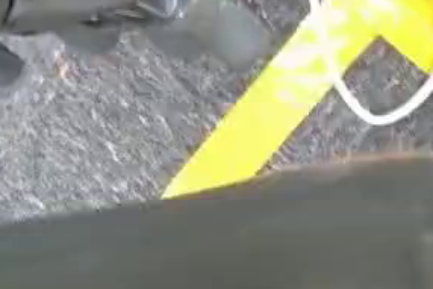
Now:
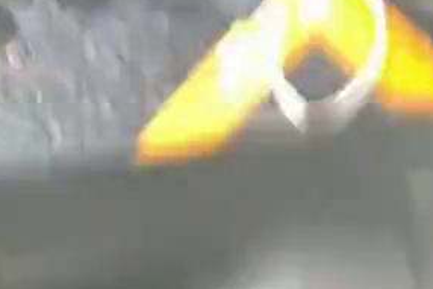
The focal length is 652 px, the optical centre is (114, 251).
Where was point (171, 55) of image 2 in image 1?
[226, 67]
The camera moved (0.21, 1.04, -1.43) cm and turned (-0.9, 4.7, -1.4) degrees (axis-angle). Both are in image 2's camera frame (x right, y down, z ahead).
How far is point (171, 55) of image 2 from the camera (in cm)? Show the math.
In image 1: (226, 67)
Lens distortion: small
With the camera's turn undone = (226, 67) rotated by (0.9, -4.7, 1.4) degrees = (177, 60)
Disparity in x = 177 - 171 = 6 px, too small to triangulate
Depth: about 49.2 cm
